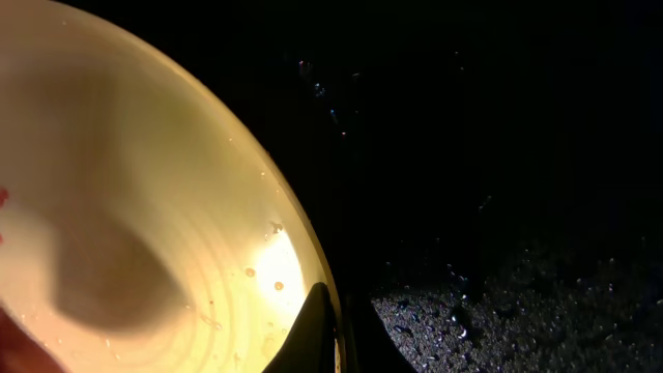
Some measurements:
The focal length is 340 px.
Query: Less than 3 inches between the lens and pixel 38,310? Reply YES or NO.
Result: NO
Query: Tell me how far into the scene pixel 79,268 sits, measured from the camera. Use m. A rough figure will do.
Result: roughly 0.11 metres
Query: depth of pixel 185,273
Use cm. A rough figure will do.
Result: roughly 10 centimetres
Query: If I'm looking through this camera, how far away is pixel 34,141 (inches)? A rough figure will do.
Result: roughly 4 inches
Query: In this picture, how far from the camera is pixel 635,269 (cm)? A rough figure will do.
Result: roughly 8 centimetres
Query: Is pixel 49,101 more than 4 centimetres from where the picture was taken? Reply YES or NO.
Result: YES
